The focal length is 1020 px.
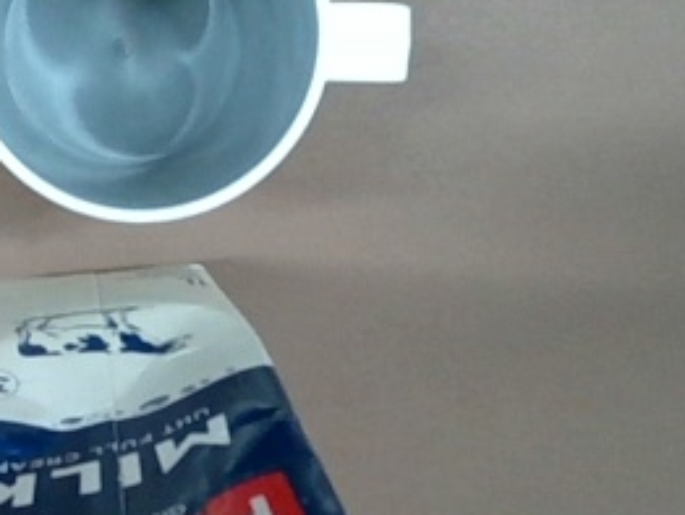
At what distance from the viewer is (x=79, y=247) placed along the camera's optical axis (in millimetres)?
307

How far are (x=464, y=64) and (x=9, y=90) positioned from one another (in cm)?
14.0

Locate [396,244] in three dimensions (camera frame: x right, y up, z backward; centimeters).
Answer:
(1.6, 0.4, -33.4)

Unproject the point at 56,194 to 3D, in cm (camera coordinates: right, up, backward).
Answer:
(-6.1, 1.3, -20.9)

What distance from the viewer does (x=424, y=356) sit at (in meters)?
0.342

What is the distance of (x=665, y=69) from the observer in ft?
1.134

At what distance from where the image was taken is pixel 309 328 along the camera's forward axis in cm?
33.1

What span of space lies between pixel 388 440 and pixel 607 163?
11.4 centimetres

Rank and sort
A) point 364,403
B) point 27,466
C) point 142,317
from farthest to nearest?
point 364,403, point 142,317, point 27,466

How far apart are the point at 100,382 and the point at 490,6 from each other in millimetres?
204

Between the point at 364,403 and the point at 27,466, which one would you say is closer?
the point at 27,466

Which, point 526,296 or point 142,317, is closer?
point 142,317

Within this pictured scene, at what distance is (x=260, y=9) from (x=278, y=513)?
0.171m

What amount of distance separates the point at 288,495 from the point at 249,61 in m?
0.182

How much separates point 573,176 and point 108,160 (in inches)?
5.88

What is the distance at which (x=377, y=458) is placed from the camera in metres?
0.344

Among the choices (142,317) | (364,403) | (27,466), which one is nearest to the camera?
(27,466)

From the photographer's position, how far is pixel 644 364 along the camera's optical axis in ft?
1.188

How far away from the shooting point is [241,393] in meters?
0.168

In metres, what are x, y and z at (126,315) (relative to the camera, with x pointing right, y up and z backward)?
(-0.044, -0.012, -0.203)

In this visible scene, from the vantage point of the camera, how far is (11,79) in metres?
0.289

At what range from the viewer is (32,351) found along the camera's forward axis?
0.603 feet
